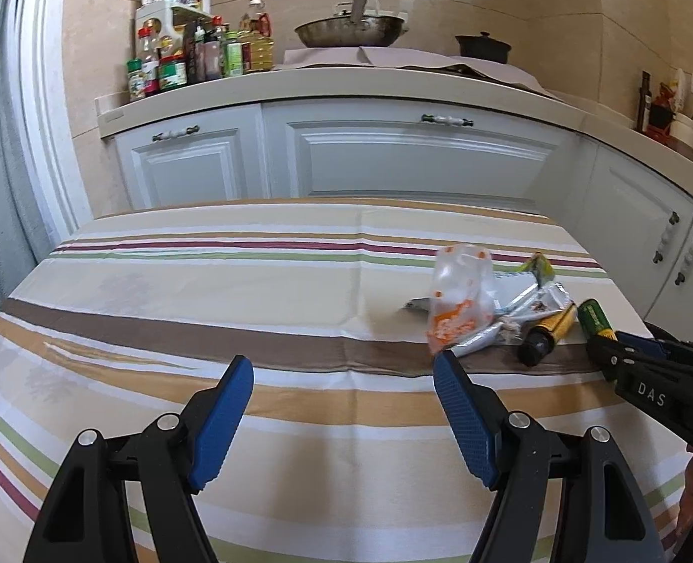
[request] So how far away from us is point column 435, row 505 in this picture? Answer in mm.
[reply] 115 millimetres
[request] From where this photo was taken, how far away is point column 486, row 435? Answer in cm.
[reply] 6.9 centimetres
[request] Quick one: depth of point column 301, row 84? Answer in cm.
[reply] 51.2 centimetres
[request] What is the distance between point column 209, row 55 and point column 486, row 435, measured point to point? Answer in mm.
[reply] 815 millimetres
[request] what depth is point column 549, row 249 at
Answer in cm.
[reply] 30.5 centimetres
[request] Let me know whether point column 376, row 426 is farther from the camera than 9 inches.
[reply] nope
